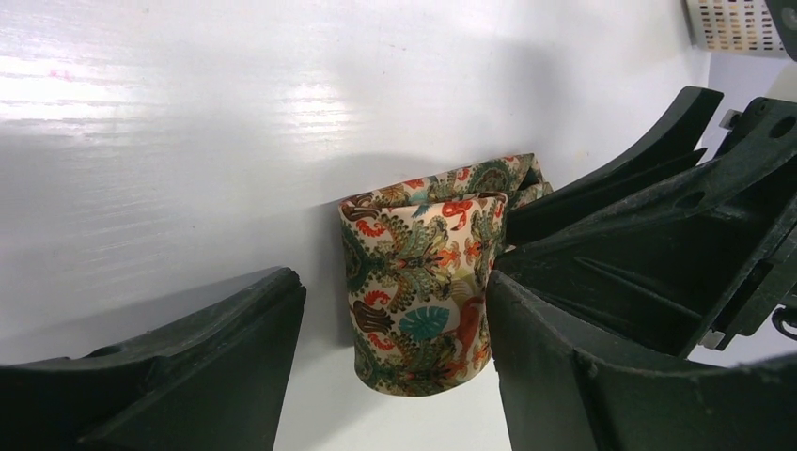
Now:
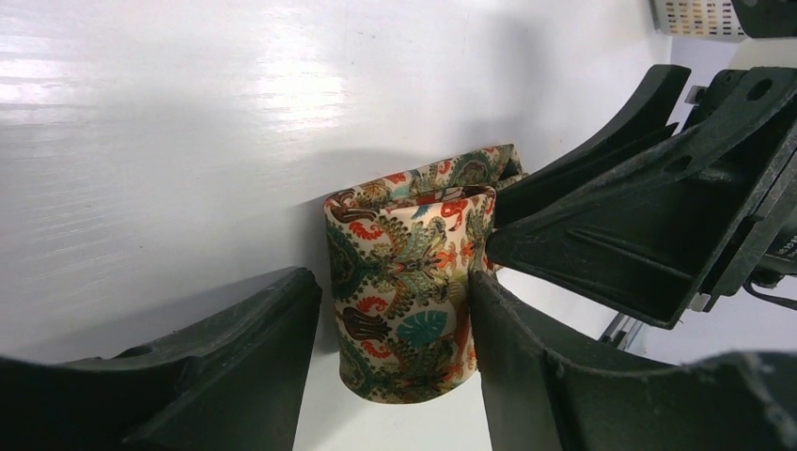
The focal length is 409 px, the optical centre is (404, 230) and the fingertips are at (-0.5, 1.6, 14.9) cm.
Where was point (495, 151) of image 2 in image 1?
[515, 160]
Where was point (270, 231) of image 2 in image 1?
[290, 228]
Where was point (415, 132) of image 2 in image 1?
[440, 138]
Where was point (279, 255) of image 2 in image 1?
[298, 250]
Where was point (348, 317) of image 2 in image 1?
[357, 309]
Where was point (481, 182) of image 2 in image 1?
[501, 190]
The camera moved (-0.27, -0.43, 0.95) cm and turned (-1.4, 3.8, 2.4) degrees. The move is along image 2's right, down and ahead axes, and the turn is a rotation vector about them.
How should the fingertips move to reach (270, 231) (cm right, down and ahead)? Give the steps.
Same point in image 1: (290, 228)
Lens distortion: too large to triangulate
Depth by eye ~ 13.9 cm
Right of the camera = (x - centre x) * depth / focal length = (270 - 404) * 13.9 / 409 = -4.6 cm
Down from the camera = (y - centre y) * depth / focal length = (231 - 230) * 13.9 / 409 = 0.0 cm
From the fingertips = (right, down, depth) - fingertips = (-4.6, 0.0, 13.9) - (-0.5, 1.6, 14.9) = (-4.1, -1.6, -1.0) cm
Would closing now pinch that exact spot? no
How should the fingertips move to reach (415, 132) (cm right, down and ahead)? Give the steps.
Same point in image 1: (440, 138)
Lens distortion: small
With the camera's turn undone = (440, 138) rotated by (1.4, -3.8, -2.4) degrees = (409, 127)
Parallax in x = 409 - 415 = -6 px, too small to triangulate
Depth by eye ~ 19.1 cm
Right of the camera = (x - centre x) * depth / focal length = (415 - 404) * 19.1 / 409 = 0.5 cm
Down from the camera = (y - centre y) * depth / focal length = (132 - 230) * 19.1 / 409 = -4.6 cm
From the fingertips = (right, down, depth) - fingertips = (0.5, -4.6, 19.1) - (-0.5, 1.6, 14.9) = (1.0, -6.2, 4.2) cm
Would closing now pinch that exact spot? no
